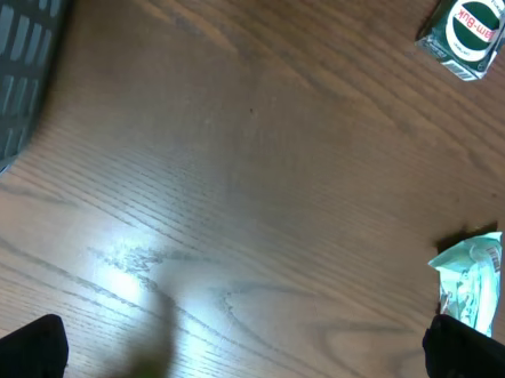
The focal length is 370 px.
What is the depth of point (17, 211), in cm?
34.2
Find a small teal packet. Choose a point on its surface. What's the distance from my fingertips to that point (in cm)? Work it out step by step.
Where the fingertips would meet: pixel (239, 337), depth ≈ 9.5 cm
Small teal packet: pixel (466, 264), depth ≈ 38.3 cm
Forward = object depth - fingertip depth = 38.3 - 9.5 = 28.8 cm
Right of the fingertips ≈ 23.3 cm
Down from the fingertips ≈ 2.6 cm
Total distance = sqrt(forward^2 + right^2 + down^2) = sqrt(28.8^2 + 23.3^2 + 2.6^2) = 37.1 cm
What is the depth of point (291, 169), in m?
0.351
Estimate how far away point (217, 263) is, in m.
0.367
